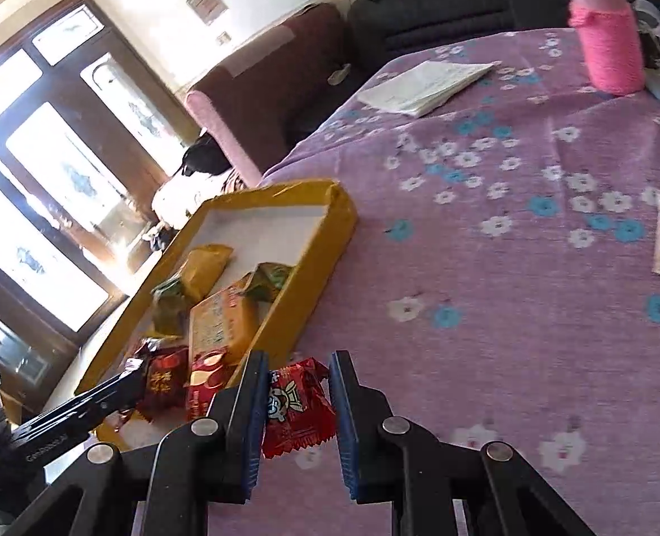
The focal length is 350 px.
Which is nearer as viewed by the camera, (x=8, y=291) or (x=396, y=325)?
(x=396, y=325)

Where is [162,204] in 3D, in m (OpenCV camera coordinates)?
(-1.279, -0.495, 2.423)

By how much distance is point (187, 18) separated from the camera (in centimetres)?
202.4

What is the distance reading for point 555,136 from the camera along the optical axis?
25.8 cm

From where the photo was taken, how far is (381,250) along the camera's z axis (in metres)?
0.29

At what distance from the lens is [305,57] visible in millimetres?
1425

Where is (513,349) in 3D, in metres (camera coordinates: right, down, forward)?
(0.109, 0.047, 0.181)

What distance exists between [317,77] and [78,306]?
2.62 metres

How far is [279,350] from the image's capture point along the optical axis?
0.829ft

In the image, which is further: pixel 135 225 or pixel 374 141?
pixel 135 225

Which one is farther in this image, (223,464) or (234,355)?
(234,355)

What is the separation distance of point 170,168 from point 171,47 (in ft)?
3.91

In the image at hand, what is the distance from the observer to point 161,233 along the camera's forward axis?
9.096 feet

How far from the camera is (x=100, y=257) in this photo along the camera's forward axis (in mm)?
2522

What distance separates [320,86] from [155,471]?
1730mm

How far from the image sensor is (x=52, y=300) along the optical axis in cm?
222.5

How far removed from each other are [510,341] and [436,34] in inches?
56.54

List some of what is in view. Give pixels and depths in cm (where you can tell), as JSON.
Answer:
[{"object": "small red snack packet", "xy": [298, 413], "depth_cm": 10.4}, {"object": "pink-sleeved bottle", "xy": [606, 41]}, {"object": "folded paper", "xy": [428, 86]}]
